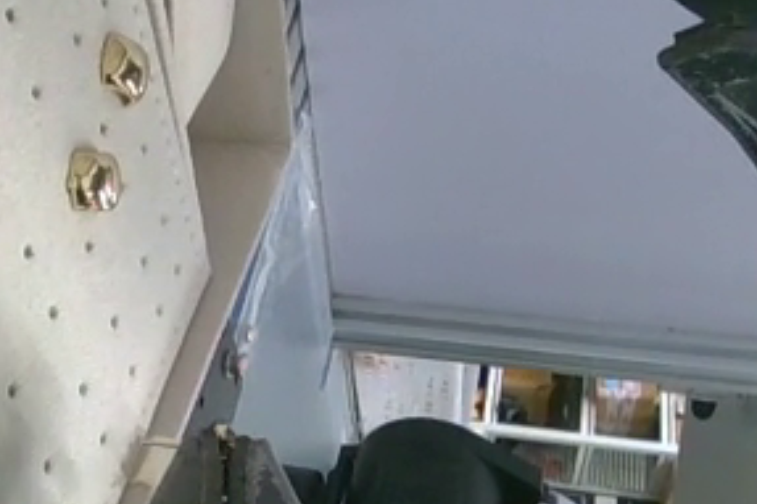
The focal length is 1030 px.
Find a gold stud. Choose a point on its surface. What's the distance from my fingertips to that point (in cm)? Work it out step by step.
Where the fingertips would meet: pixel (223, 458), depth ≈ 14.9 cm
Gold stud: pixel (125, 64), depth ≈ 17.3 cm
Ahead = object depth - fingertip depth = 17.3 - 14.9 = 2.4 cm
Right of the fingertips ≈ -1.7 cm
Down from the fingertips ≈ -6.3 cm
Straight-line distance = √(ahead² + right² + down²) = √(2.4² + (-1.7)² + (-6.3)²) = 7.0 cm
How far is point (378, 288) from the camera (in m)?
0.80
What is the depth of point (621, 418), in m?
4.24
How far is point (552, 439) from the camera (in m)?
4.26
